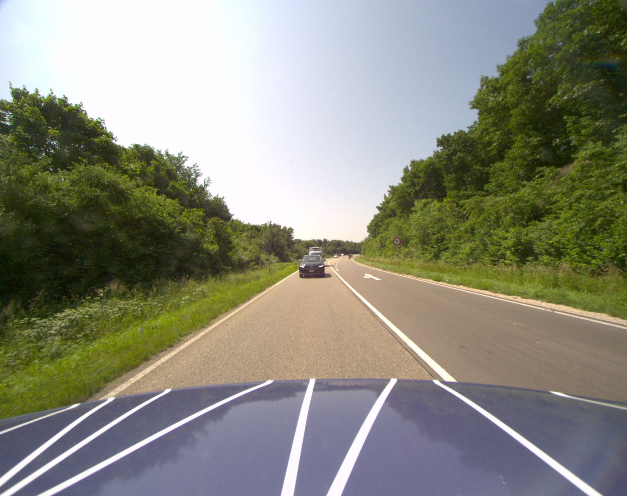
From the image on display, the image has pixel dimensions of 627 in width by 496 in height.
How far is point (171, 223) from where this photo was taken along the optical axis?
527 inches

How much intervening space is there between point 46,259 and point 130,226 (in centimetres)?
416

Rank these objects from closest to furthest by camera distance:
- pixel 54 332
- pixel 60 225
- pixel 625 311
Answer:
pixel 54 332 → pixel 625 311 → pixel 60 225

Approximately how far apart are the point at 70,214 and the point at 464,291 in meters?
15.0

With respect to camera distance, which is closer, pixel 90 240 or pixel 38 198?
pixel 38 198

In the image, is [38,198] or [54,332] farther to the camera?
[38,198]

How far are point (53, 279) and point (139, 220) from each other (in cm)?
379

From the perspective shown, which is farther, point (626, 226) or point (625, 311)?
point (626, 226)

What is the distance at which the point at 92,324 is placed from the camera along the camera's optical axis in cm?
564

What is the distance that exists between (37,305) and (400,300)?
9.96m

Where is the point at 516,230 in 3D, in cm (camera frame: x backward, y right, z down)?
(-1407, 1179, -96)

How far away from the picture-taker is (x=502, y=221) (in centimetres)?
1548

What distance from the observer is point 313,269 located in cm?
1855

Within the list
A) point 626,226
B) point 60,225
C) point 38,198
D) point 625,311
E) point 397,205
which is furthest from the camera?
point 397,205

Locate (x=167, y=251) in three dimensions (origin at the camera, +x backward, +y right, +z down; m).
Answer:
(-12.44, -7.57, 0.22)

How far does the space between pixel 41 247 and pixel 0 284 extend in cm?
141

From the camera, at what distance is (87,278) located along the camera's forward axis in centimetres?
849

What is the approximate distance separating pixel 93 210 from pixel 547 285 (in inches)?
657

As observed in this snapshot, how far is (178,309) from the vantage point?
8113 mm

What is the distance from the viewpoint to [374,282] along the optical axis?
14.0 metres

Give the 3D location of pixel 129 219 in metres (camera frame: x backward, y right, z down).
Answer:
(-10.59, -8.08, -1.24)

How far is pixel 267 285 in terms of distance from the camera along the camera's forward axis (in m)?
13.4

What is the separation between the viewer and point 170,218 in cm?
1396
